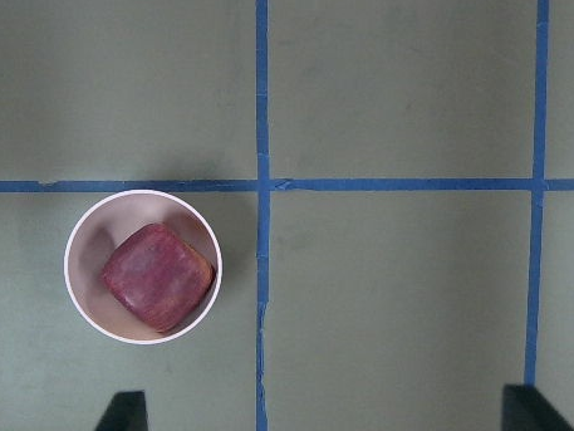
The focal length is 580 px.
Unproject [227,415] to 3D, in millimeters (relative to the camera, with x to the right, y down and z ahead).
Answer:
(-52, 177, 524)

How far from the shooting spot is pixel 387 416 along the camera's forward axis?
0.529 m

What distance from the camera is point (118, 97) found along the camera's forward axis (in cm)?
48.3

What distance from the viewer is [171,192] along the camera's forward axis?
498 millimetres

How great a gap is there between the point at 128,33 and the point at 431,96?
0.850 ft

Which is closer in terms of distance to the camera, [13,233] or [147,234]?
[147,234]

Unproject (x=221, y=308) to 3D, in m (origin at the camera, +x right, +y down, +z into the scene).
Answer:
(-0.057, 0.081, 0.512)

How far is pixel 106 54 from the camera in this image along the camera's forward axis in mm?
478

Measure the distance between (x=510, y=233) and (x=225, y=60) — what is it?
28.7 cm

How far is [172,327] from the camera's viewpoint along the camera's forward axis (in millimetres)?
469

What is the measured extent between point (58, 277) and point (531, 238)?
1.352 feet

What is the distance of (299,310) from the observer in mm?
514

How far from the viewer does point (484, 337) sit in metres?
0.523

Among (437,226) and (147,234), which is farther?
(437,226)

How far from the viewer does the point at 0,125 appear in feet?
1.579

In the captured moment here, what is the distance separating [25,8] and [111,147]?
0.133m

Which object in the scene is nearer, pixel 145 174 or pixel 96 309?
pixel 96 309

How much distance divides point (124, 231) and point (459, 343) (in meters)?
0.307

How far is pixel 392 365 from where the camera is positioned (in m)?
0.523

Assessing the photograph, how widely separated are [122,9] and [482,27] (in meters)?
0.301

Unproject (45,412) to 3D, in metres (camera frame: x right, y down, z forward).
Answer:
(-0.212, 0.174, 0.516)
